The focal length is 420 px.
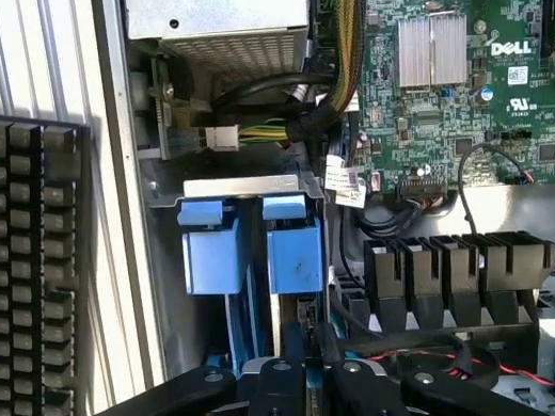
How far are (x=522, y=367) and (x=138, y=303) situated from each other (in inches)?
8.39

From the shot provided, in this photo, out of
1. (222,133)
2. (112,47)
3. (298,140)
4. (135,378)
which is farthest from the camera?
(135,378)

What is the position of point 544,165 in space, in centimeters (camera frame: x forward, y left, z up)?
(29.5, -18.9, 3.0)

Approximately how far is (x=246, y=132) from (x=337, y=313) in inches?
4.24

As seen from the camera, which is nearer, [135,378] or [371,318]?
[371,318]

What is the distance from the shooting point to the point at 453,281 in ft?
0.767

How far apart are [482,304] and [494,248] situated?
1.31 inches

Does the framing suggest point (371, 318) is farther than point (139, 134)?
Yes

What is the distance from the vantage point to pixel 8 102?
0.320m

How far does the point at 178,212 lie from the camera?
0.167m

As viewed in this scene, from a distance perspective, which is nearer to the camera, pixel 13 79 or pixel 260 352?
pixel 260 352

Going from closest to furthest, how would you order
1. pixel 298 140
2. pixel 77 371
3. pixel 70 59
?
pixel 298 140, pixel 70 59, pixel 77 371

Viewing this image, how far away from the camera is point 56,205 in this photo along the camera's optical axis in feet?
0.975

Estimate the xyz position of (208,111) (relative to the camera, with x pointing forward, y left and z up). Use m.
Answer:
(0.227, 0.037, 0.052)

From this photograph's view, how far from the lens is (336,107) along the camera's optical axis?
221mm

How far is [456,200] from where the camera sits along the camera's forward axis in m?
0.312

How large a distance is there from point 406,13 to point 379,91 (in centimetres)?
5.3

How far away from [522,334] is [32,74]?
37.6 cm

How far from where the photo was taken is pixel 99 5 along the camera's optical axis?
139 millimetres

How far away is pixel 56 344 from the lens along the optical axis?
323 millimetres

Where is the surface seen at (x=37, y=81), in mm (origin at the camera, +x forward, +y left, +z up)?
(317, 183, 97)

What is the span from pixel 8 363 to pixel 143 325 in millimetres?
243

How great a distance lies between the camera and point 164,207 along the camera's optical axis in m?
0.170
